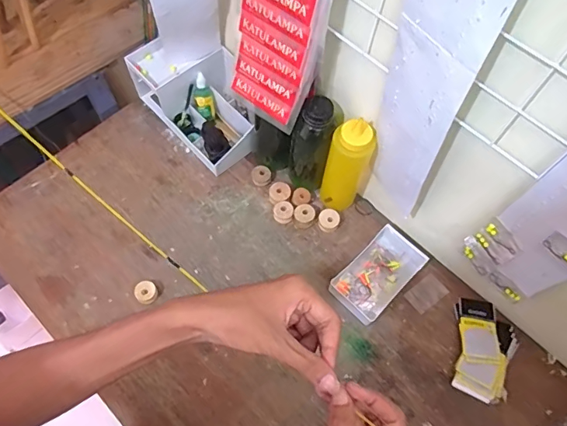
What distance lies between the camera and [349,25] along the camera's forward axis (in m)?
0.52

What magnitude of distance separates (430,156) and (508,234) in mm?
134

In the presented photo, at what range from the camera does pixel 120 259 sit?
0.71 metres

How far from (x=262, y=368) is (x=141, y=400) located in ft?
0.56

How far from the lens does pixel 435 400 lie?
63.6cm

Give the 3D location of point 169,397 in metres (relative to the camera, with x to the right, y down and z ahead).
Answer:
(-0.157, 0.254, 0.622)

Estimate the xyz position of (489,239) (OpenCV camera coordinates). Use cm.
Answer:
(25.7, 3.2, 56.3)

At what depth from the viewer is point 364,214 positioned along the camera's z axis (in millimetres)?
752

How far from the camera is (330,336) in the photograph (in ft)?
1.26

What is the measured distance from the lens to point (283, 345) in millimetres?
364

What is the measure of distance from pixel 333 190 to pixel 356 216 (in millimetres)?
63

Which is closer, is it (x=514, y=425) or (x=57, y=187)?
(x=514, y=425)

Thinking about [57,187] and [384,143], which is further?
[57,187]

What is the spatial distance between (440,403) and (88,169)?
26.22 inches

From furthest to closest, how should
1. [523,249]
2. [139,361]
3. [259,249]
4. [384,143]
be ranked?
[259,249] → [384,143] → [523,249] → [139,361]

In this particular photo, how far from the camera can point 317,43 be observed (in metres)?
0.52

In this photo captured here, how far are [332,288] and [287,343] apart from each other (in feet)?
1.07

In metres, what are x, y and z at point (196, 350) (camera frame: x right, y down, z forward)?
(-0.126, 0.199, 0.654)

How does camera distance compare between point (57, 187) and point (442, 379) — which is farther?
point (57, 187)

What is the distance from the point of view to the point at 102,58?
0.77m

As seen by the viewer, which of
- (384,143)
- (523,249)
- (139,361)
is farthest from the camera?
(384,143)

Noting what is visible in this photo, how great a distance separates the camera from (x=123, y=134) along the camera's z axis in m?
0.80

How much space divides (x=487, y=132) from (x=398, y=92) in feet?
0.34
